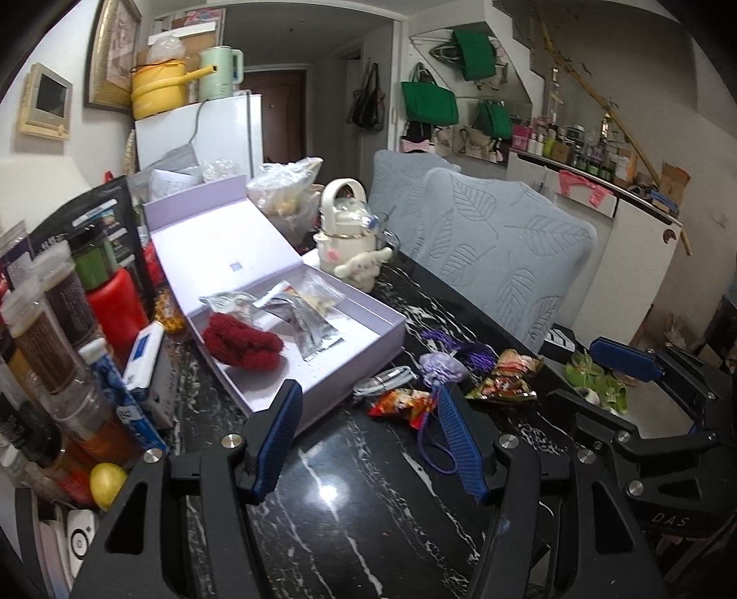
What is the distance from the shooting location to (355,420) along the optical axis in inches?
11.97

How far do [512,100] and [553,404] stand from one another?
3036 mm

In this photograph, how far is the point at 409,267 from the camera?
0.60 metres

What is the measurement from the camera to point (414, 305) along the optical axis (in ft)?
1.59

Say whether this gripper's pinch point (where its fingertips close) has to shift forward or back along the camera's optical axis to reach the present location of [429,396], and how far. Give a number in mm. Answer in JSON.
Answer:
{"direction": "forward", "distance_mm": 159}

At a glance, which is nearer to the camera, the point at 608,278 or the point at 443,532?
the point at 443,532

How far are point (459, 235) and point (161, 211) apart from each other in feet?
2.10

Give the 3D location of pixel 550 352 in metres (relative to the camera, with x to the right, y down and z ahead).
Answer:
(1.021, 0.228, 1.329)

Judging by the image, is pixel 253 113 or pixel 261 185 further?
pixel 253 113

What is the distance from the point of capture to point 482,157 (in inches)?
84.78

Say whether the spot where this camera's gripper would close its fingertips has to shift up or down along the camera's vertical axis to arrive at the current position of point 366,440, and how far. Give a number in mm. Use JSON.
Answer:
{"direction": "down", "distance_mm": 104}

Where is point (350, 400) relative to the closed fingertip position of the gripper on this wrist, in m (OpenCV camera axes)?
(-0.019, 0.071, 0.195)

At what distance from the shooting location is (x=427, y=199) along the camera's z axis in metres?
0.67

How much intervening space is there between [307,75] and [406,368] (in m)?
4.13

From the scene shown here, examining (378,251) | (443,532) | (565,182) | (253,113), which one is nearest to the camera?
(443,532)

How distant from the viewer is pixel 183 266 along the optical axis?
0.39 m

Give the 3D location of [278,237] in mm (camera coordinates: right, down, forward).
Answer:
(-162, -135, 487)

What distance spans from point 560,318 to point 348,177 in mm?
2461

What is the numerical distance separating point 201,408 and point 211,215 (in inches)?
14.45

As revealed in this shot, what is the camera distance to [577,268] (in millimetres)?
419

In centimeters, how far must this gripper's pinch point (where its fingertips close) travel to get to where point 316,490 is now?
18.0

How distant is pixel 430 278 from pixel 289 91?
3.88 metres

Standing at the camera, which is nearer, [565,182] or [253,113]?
[253,113]

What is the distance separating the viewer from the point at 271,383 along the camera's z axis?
33.4cm

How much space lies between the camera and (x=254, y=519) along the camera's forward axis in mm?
200

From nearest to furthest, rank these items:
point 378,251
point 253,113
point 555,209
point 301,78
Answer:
1. point 378,251
2. point 555,209
3. point 253,113
4. point 301,78

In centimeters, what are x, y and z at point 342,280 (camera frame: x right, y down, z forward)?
(-3.8, -4.9, 43.8)
